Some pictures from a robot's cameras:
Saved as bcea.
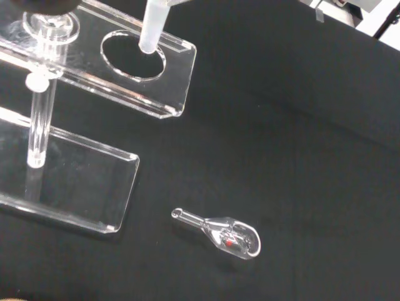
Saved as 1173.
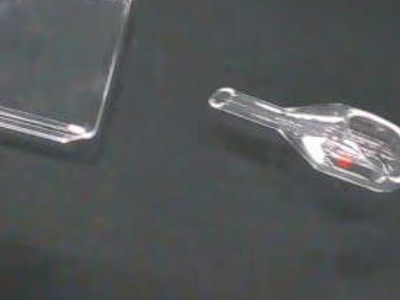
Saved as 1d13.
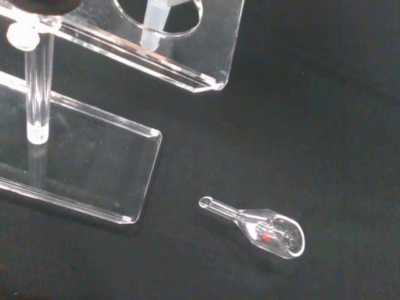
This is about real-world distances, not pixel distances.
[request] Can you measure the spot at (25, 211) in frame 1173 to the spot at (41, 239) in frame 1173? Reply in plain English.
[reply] My estimate is 14 mm.
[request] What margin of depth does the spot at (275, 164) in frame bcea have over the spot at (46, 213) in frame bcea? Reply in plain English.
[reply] My estimate is 162 mm.
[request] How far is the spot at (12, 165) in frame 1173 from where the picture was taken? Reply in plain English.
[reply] 400 mm.
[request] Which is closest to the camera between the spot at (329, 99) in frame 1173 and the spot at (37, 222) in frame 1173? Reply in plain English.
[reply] Pretty sure it's the spot at (37, 222) in frame 1173.
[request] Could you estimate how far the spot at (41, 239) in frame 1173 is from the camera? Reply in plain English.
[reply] It's 388 mm away.
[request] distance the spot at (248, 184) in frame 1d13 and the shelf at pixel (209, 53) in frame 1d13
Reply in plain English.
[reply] Just about 225 mm.
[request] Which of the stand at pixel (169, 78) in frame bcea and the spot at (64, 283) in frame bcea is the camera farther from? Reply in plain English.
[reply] The spot at (64, 283) in frame bcea, it's more distant.
